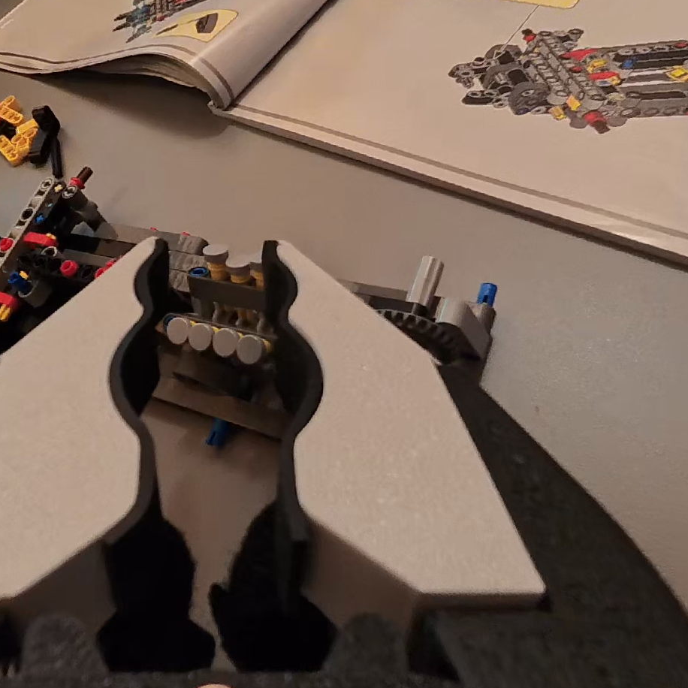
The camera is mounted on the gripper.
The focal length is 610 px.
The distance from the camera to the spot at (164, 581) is 6.6 inches.
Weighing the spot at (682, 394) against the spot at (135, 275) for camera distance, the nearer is the spot at (135, 275).
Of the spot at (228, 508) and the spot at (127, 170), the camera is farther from the spot at (127, 170).
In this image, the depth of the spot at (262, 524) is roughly 6.8 inches.
